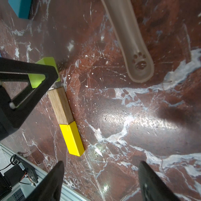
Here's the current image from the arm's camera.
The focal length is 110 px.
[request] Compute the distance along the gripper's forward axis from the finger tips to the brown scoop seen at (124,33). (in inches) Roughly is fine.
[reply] 2
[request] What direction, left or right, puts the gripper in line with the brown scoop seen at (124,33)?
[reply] right
